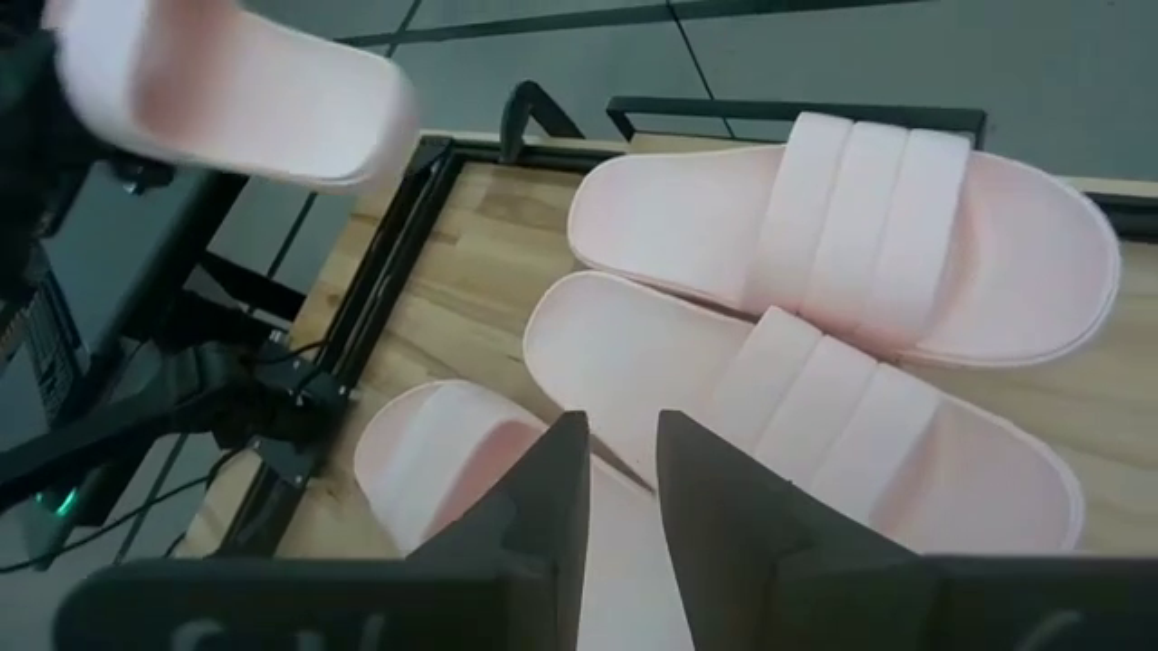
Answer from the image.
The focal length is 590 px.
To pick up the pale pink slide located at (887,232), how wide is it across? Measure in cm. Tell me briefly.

The pale pink slide located at (887,232) measures 9.1 cm across.

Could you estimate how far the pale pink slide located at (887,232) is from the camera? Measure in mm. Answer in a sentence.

Seen from the camera, the pale pink slide located at (887,232) lies at a depth of 232 mm.

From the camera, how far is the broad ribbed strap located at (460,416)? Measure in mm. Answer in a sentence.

The depth of the broad ribbed strap located at (460,416) is 314 mm.

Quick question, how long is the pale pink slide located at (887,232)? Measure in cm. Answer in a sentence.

The maximum extent of the pale pink slide located at (887,232) is roughly 23.1 cm.

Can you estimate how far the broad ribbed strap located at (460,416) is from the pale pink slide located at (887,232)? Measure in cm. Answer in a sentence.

Taking depth into account, the pale pink slide located at (887,232) and the broad ribbed strap located at (460,416) are 22.0 cm apart.

